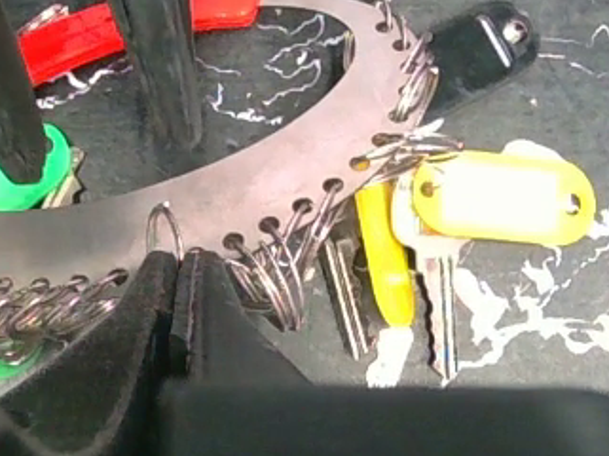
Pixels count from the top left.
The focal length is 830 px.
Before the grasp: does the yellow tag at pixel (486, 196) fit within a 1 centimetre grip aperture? no
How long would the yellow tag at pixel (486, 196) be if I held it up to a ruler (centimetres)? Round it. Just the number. 5
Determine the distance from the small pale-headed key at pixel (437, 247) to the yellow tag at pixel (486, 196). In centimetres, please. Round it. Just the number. 2
